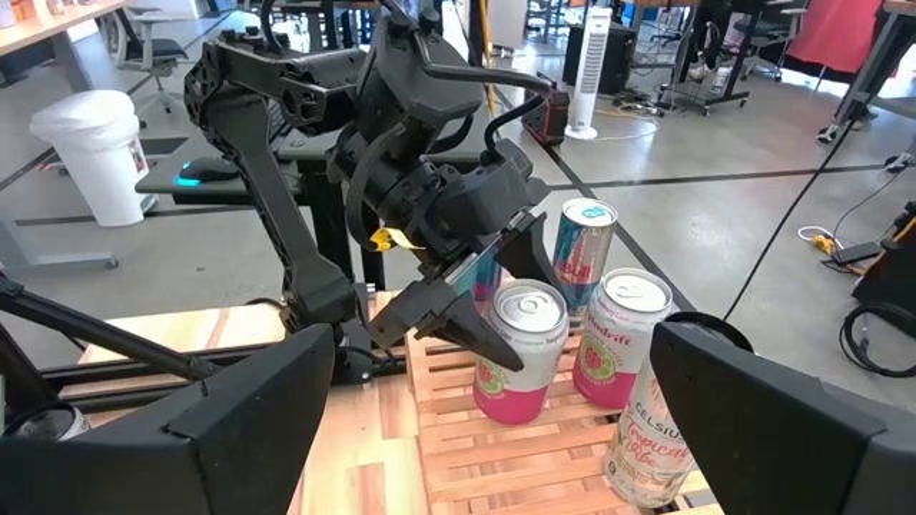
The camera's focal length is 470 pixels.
### Compute the distance from the fingertips to the blue-and-red can @ (586, 245).
[a] 175 mm [b] 353 mm
b

